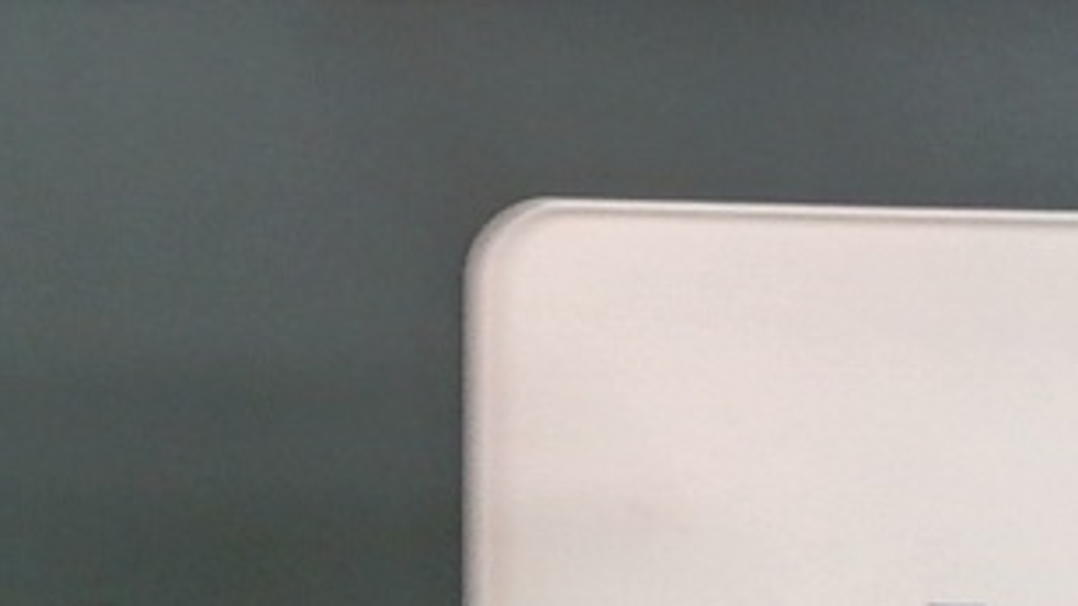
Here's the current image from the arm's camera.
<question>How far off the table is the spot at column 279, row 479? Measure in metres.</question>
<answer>Roughly 0.000 m</answer>
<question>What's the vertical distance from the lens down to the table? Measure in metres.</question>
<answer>Roughly 0.538 m</answer>
